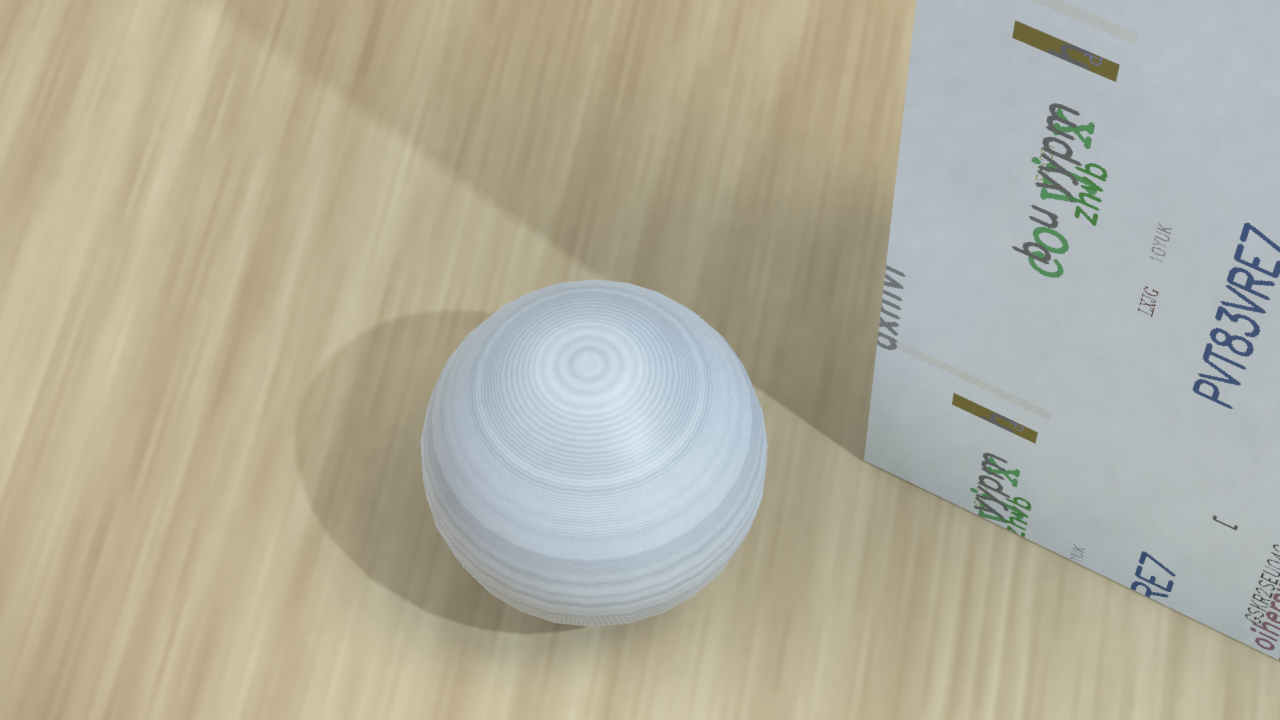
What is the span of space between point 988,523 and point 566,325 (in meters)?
0.09

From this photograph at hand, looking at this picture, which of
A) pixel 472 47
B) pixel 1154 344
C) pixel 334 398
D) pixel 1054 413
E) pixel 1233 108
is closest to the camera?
pixel 1233 108

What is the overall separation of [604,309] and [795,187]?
0.09m

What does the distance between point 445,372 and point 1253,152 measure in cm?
14.3

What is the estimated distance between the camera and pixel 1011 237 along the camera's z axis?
39.8 cm

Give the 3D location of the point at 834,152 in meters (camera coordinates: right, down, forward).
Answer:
(0.037, -0.039, 0.510)

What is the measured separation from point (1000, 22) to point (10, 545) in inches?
8.12

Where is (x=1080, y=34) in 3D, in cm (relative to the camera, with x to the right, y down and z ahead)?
(5.7, -4.2, 35.4)

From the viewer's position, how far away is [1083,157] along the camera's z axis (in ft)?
1.23

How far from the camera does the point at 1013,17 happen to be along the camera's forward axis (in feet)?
1.18

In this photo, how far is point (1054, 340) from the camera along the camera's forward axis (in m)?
0.41

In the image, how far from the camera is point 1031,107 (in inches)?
14.61

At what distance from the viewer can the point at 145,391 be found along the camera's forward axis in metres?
0.49

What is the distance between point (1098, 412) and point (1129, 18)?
9.3cm

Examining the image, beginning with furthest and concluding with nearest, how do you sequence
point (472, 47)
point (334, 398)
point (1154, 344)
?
point (472, 47) → point (334, 398) → point (1154, 344)

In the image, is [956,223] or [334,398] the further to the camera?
[334,398]

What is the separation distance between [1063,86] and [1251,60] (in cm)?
3.1

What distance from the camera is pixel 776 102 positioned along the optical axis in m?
0.52

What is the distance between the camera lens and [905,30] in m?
0.53

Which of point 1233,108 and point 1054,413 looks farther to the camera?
point 1054,413

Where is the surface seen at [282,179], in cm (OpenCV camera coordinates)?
(-6.7, -3.4, 50.9)

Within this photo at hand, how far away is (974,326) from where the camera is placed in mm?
422

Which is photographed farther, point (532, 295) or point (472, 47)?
point (472, 47)
